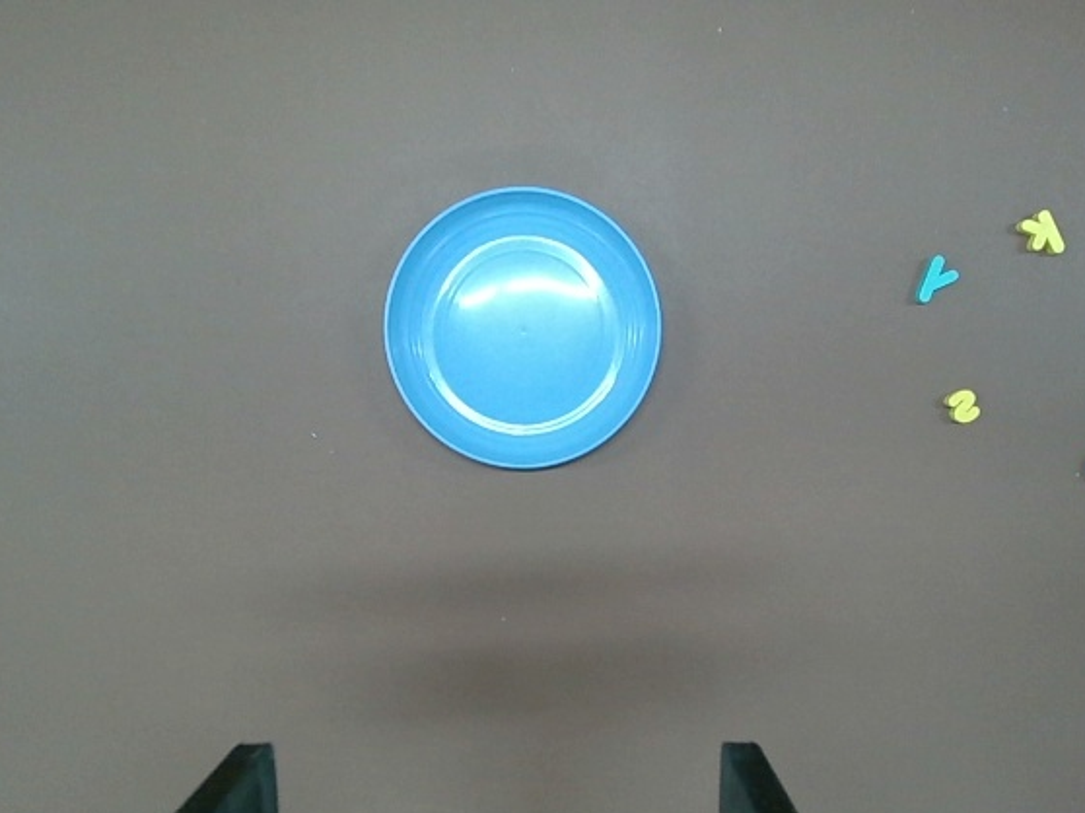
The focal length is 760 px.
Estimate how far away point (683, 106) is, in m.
0.54
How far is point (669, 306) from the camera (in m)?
0.56
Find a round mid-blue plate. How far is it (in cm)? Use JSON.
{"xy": [524, 329], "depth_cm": 55.3}
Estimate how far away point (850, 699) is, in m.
0.59
